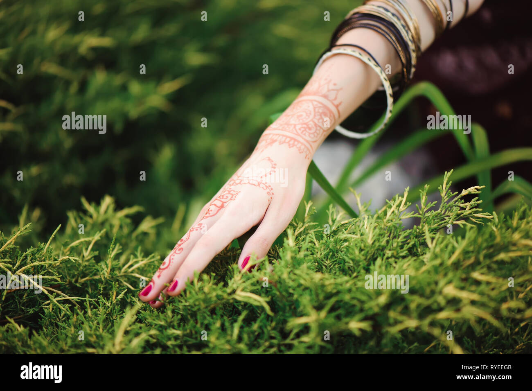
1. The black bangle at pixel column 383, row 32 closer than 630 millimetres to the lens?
Yep.
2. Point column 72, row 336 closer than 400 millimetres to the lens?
Yep.
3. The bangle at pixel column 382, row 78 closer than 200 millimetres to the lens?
Nope.
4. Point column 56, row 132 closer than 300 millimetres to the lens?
Nope.
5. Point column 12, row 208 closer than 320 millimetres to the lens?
Nope.
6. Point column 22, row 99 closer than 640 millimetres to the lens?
Yep.
